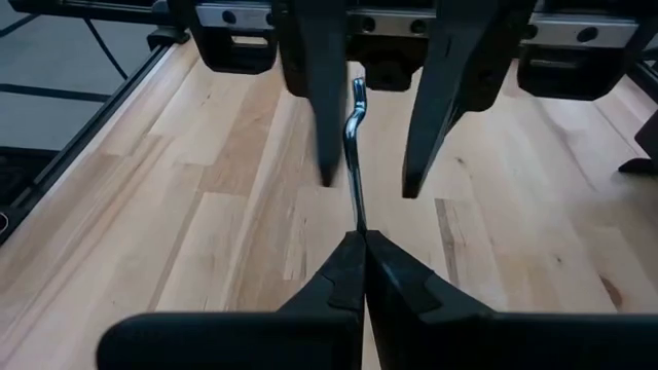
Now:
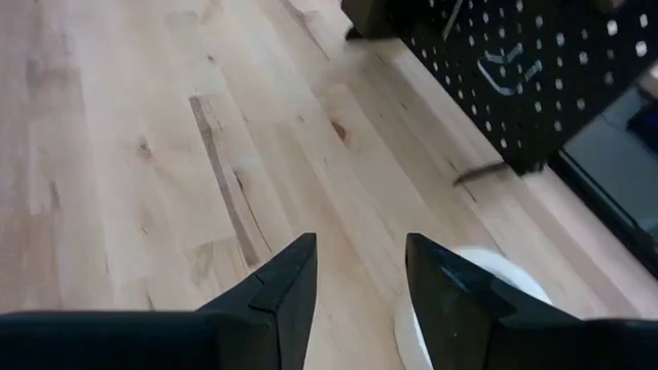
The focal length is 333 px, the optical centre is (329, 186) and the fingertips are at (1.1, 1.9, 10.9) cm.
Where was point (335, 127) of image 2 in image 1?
[606, 286]
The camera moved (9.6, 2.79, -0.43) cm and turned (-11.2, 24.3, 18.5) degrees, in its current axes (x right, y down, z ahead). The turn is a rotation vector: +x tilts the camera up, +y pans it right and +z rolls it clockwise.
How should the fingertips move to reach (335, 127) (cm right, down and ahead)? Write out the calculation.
Same point in image 1: (606, 286)
Lens distortion: small
Without the rotation = (606, 286) rotated by (11.2, -24.3, -18.5) degrees = (424, 153)
Shift in x = 424 − 335 = 89 px
Pixels from centre = 424 − 329 = 95 px
Depth = (focal length × move right − pixels from centre × move ahead) ÷ shift = (333 × 9.6 − 95 × (-0.43)) ÷ 89 = (3196.8 − (-40.85)) ÷ 89 = 3237.65 ÷ 89 = 36.4 cm
Right of the camera = (x − centre x) × depth ÷ focal length = (335 − 329) × 36.4 ÷ 333 = 0.7 cm
Down from the camera = (y − centre y) × depth ÷ focal length = (127 − 186) × 36.4 ÷ 333 = -6.4 cm
From the fingertips = (right, down, depth) − fingertips = (0.7, -6.4, 36.4) − (1.1, 1.9, 10.9) = (-0.4, -8.3, 25.5) cm
Between the fingers? no
